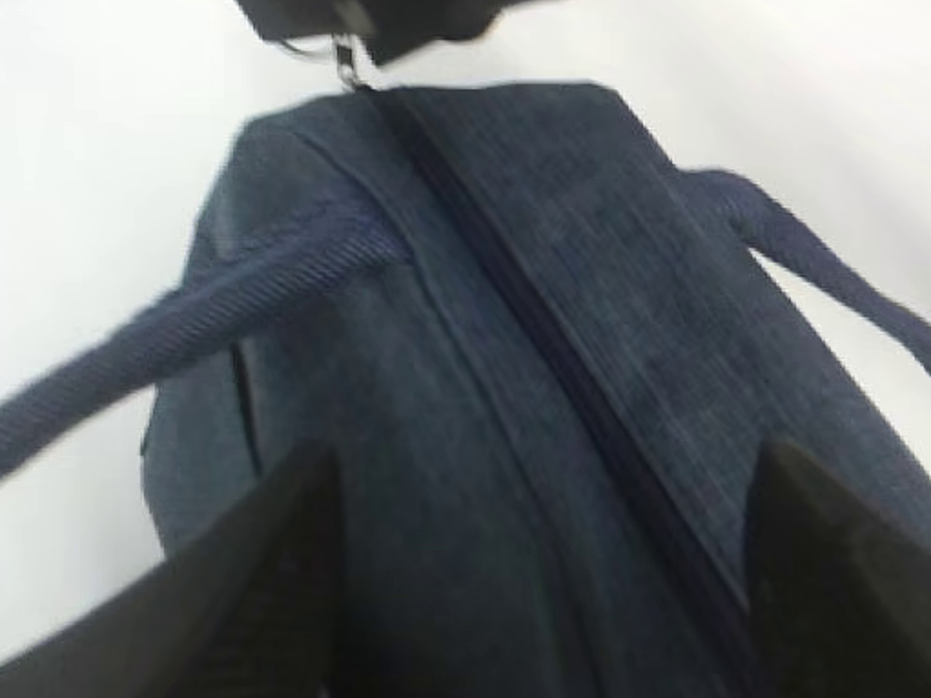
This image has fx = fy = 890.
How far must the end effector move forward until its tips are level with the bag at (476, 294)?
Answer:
32 mm.
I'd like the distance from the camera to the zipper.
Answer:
124 mm.
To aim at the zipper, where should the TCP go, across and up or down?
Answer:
Right by 24 mm, then down by 16 mm.
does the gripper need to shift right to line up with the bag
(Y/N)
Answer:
N.
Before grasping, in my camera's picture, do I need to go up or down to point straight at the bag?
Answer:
Up.
